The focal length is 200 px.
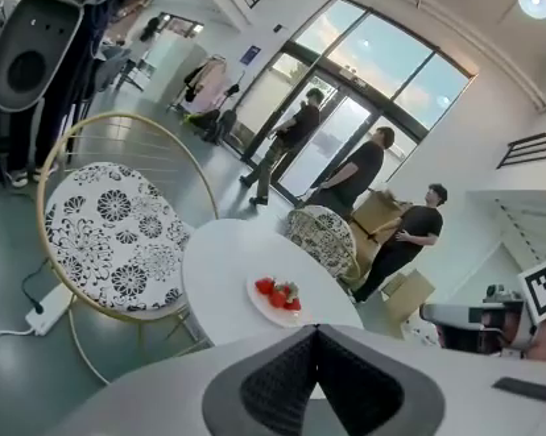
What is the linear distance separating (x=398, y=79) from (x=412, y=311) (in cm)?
444.3

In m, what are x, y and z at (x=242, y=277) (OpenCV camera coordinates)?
(-0.062, 0.115, 0.383)

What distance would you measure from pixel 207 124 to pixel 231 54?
1637 millimetres

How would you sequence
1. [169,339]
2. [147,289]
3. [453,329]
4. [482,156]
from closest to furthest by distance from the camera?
[453,329]
[147,289]
[169,339]
[482,156]

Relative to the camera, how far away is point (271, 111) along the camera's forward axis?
3.93 metres

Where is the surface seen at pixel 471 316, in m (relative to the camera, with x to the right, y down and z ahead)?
(0.218, 0.112, 0.140)

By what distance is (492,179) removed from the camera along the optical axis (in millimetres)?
1894

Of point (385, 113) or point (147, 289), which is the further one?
point (385, 113)

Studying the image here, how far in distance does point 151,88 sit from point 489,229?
7143 mm

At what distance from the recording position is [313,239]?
0.93 meters

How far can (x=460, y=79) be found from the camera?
7.810 feet

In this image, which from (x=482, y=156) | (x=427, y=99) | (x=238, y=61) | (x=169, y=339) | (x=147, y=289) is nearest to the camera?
(x=147, y=289)

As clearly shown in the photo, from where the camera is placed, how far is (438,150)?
2.59 m

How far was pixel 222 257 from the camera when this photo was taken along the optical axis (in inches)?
15.71

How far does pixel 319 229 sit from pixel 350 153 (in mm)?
3048

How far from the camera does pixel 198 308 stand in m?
0.27

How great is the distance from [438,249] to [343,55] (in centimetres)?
420.7

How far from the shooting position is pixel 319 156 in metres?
3.62

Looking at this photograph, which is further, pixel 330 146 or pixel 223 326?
pixel 330 146

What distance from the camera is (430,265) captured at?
2.79m

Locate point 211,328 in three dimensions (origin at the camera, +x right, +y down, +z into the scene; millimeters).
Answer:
(-89, 150, 253)

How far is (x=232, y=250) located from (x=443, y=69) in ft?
16.22

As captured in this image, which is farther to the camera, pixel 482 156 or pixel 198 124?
pixel 198 124
